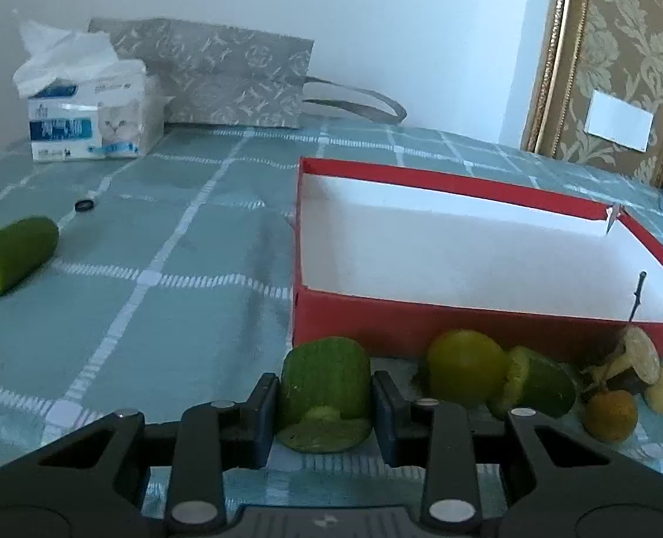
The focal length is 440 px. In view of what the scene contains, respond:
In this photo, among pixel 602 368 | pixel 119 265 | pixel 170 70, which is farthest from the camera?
pixel 170 70

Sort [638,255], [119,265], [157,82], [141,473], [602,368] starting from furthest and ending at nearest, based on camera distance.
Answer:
[157,82]
[638,255]
[119,265]
[602,368]
[141,473]

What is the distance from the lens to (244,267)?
0.836ft

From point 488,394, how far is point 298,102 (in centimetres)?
43.7

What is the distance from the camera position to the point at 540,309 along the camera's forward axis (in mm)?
257

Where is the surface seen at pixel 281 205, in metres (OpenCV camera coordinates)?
(-0.039, -0.049, 0.335)

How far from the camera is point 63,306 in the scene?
0.657 ft

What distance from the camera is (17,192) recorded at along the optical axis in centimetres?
30.4

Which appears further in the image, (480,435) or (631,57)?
(631,57)

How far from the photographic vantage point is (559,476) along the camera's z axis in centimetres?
6.5

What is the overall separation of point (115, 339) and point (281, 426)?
0.348ft

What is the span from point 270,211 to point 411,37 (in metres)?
0.602

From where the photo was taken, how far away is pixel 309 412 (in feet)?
0.406

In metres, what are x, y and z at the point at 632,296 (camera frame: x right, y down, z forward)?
(0.240, 0.021, 0.290)

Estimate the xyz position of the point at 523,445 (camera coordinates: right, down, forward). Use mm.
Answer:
(40, 36, 79)

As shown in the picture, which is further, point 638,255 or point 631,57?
point 631,57

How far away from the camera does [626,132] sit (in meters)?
0.724

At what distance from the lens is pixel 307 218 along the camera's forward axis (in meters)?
0.312

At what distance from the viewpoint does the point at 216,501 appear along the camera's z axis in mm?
62

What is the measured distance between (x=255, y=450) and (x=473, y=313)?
0.412 ft

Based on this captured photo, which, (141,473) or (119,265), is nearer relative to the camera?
(141,473)

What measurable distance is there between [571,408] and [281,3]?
787 mm

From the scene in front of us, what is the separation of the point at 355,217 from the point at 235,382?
183 millimetres
